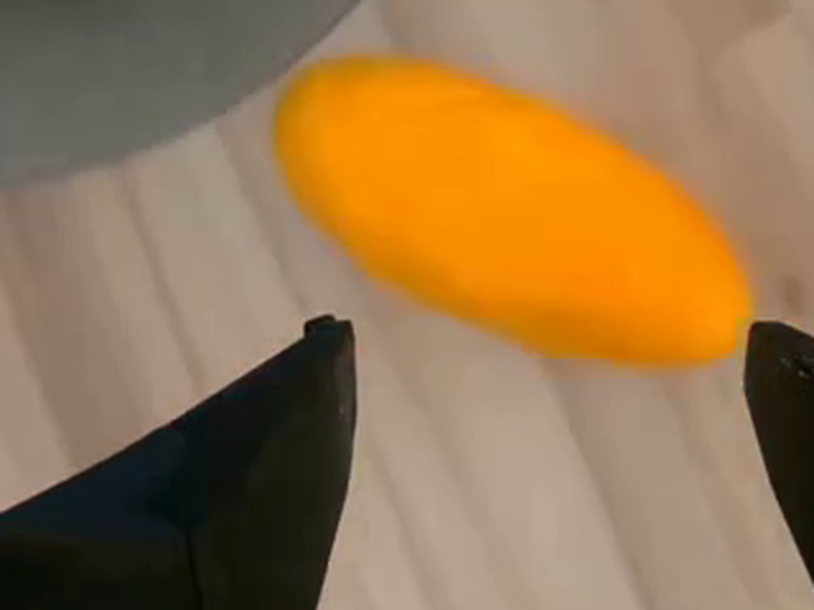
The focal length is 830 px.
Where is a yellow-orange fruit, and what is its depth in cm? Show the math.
Pixel: (494, 207)
Opposite edges: (468, 319), (556, 111)
Size in the image = sqrt((556 - 468)^2 + (319 - 111)^2) = 226 px
True size: about 4.8 cm
Distance = focal length * true size / size in the image = 830 * 4.8 / 226 = 17.6 cm
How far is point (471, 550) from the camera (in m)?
0.22
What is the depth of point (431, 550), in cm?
22.5
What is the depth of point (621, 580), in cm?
21.5
